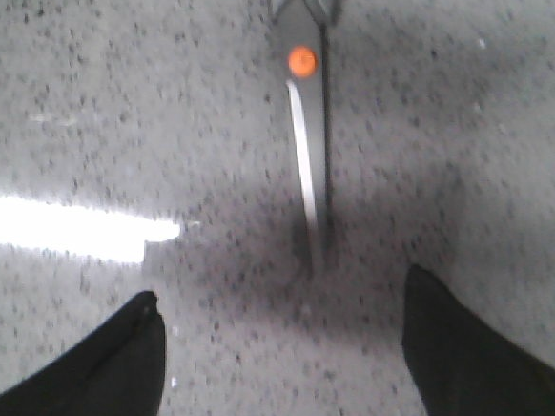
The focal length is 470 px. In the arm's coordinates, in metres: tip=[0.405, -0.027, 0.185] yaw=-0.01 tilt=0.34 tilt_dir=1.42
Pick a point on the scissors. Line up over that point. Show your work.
Scissors: pixel (303, 2)
Spot straight below the gripper: (279, 270)
Error right in the picture ≈ 0.011 m
Error up in the picture ≈ 0.101 m
Picture right, in the arm's axes = (cos(yaw), sin(yaw)) = (cos(-0.01), sin(-0.01)) = (1.000, -0.010)
Picture up, in the arm's axes = (-sin(yaw), cos(yaw)) = (0.010, 1.000)
Move = error right * picture right + error up * picture up = 0.011 * (1.000, -0.010) + 0.101 * (0.010, 1.000) = (0.012, 0.101) m
New position = tip + move = (0.405, -0.027) + (0.012, 0.101) = (0.417, 0.074) m
Length of the move = sqrt(0.012^2 + 0.101^2) = 0.102 m
Lined up already (within 0.02 m)? 0.102 >= 0.02, so no
